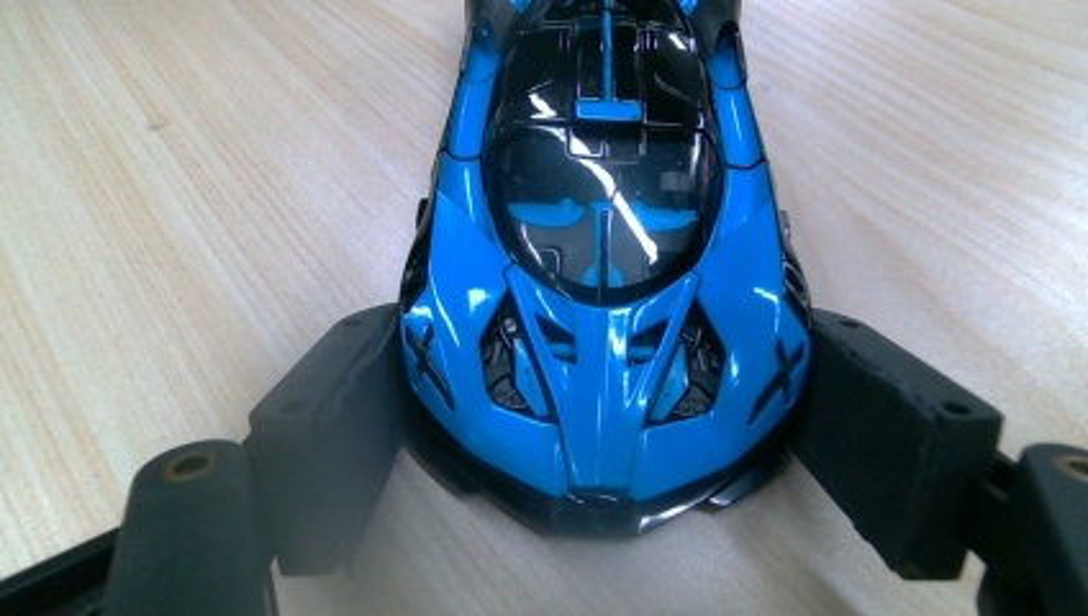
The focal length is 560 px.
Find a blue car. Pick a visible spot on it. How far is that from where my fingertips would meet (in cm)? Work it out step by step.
Where the fingertips would meet: pixel (587, 339), depth ≈ 11.2 cm
Blue car: pixel (606, 309), depth ≈ 7.9 cm
Ahead = object depth − fingertip depth = 7.9 − 11.2 = -3.3 cm
Right of the fingertips ≈ 0.0 cm
Down from the fingertips ≈ -0.6 cm
Straight-line distance = √(ahead² + right² + down²) = √((-3.3)² + 0.0² + (-0.6)²) = 3.4 cm
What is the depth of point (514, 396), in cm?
7.9
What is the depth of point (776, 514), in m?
0.10
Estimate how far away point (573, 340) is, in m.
0.08
